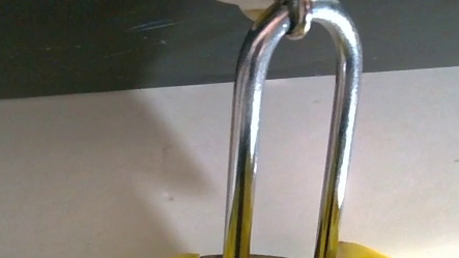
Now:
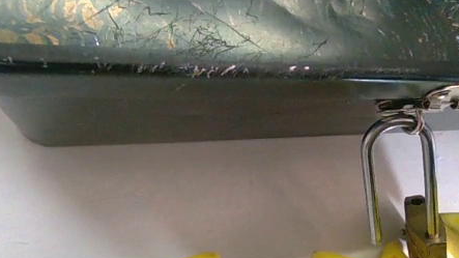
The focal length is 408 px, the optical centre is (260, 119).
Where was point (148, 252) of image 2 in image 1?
out of view
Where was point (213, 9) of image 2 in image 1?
out of view
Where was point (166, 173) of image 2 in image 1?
[22, 178]
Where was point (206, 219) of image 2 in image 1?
[96, 240]
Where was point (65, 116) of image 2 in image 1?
out of view
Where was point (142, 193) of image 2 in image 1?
out of view
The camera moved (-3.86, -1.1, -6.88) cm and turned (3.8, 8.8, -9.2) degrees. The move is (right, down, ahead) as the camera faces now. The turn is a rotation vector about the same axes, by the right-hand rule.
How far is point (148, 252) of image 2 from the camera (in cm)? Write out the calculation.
Same point in image 1: out of view, so can't triangulate
Estimated depth ~ 14.8 cm
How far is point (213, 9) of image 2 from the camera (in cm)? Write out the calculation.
Same point in image 1: out of view, so can't triangulate
Estimated depth ~ 7.9 cm
